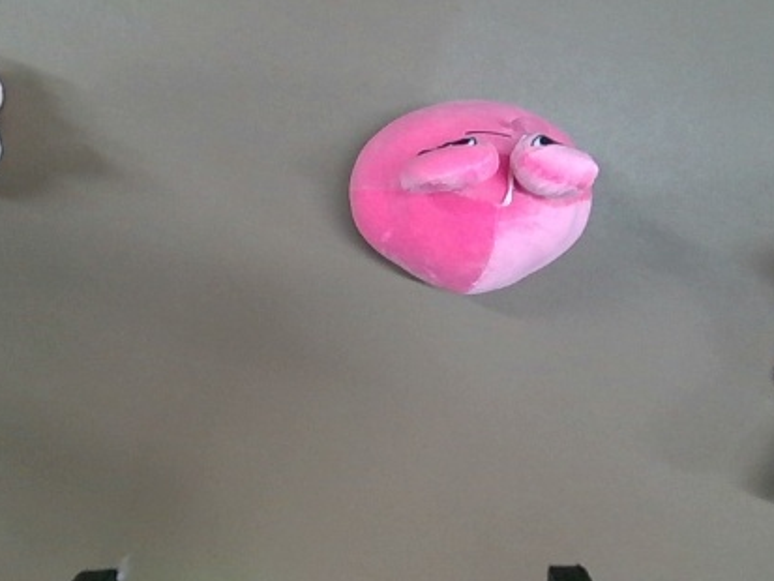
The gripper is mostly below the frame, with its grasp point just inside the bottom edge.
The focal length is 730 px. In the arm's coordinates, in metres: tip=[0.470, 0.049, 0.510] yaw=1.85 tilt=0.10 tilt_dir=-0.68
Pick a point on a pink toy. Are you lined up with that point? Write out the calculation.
Pink toy: at (467, 190)
Where the gripper would land: (413, 281)
Error right in the picture ≈ 0.043 m
Error up in the picture ≈ 0.083 m
Picture right, in the arm's axes = (cos(yaw), sin(yaw)) = (cos(1.85), sin(1.85)) = (-0.276, 0.961)
Picture up, in the arm's axes = (-sin(yaw), cos(yaw)) = (-0.961, -0.276)
Move = error right × picture right + error up × picture up = 0.043 × (-0.276, 0.961) + 0.083 × (-0.961, -0.276) = (-0.092, 0.018) m
Goal = tip + move = (0.470, 0.049) + (-0.092, 0.018) = (0.378, 0.067) m
Distance to move = √((-0.092)² + 0.018²) = 0.094 m
Lined up (within 0.02 m)? 0.094 ≥ 0.02, so no
